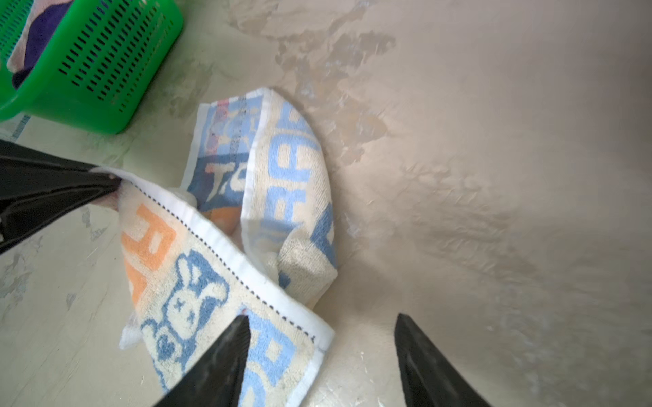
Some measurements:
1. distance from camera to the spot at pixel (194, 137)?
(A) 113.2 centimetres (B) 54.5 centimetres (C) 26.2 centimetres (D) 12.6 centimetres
C
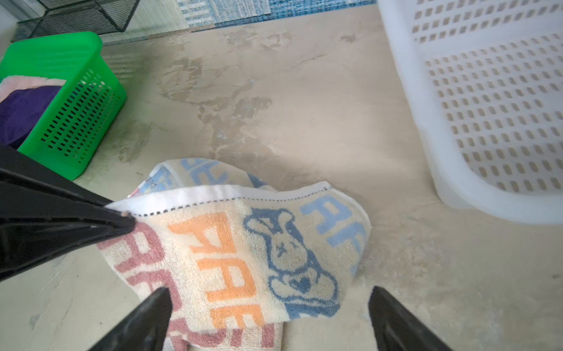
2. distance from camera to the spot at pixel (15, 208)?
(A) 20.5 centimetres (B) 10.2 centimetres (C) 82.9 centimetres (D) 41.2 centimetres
B
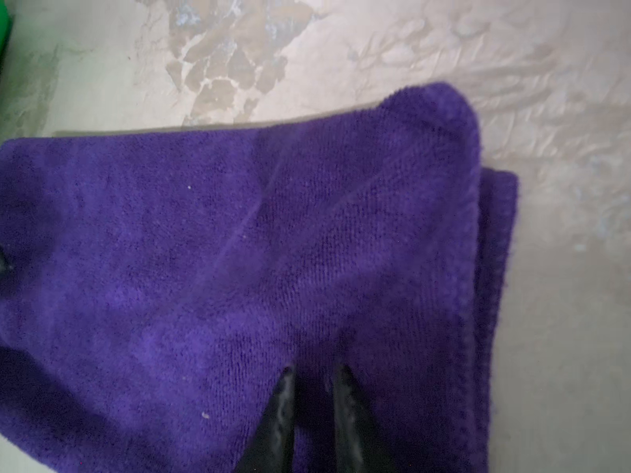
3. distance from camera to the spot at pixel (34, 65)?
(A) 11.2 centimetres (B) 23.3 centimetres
B
